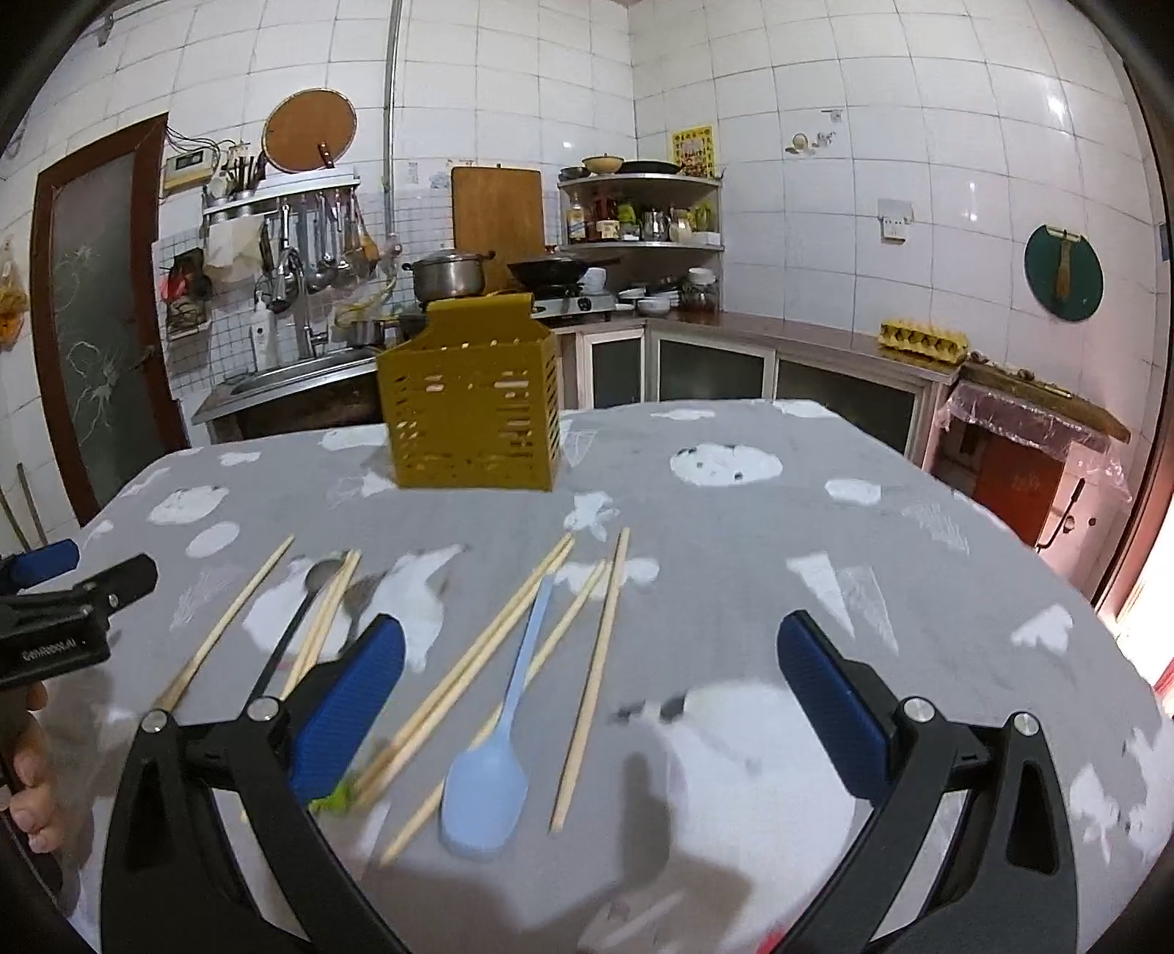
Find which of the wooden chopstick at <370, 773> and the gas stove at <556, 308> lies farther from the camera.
The gas stove lies farther out.
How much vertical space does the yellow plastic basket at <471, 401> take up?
It's 0.148 metres tall.
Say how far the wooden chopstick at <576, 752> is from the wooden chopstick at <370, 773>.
Estimated: 0.093 metres.
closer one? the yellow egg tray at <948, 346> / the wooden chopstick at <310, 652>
The wooden chopstick is nearer the lens.
